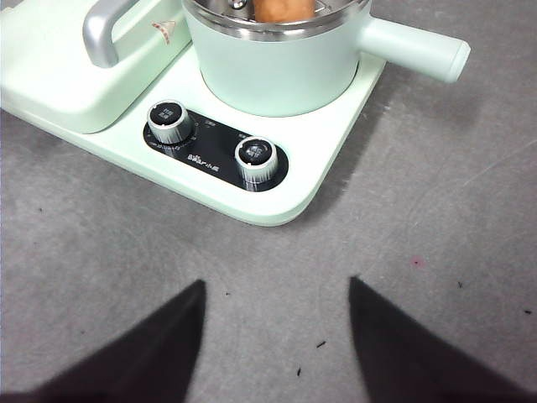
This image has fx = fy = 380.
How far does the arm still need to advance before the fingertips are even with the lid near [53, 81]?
232 millimetres
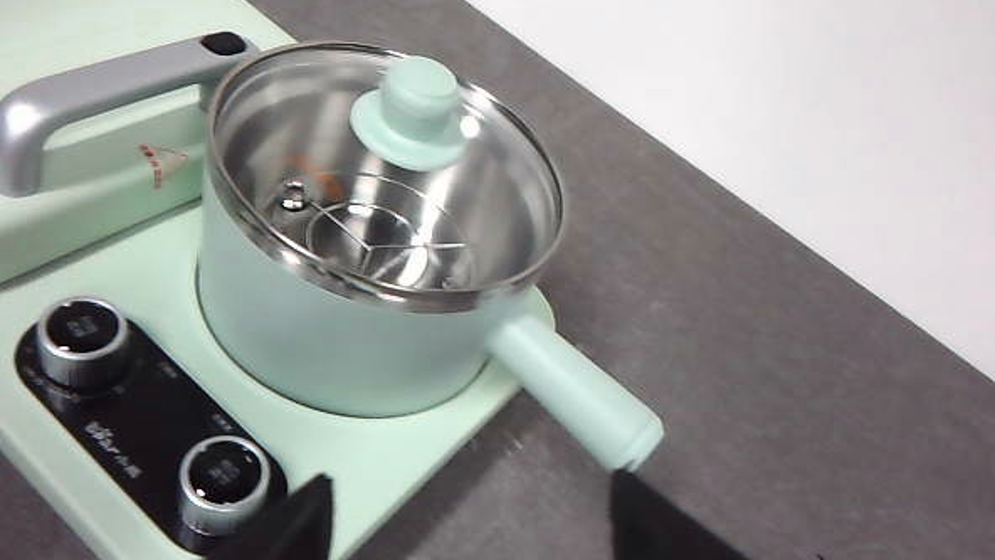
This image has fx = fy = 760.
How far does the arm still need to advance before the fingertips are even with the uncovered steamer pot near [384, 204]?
271 millimetres
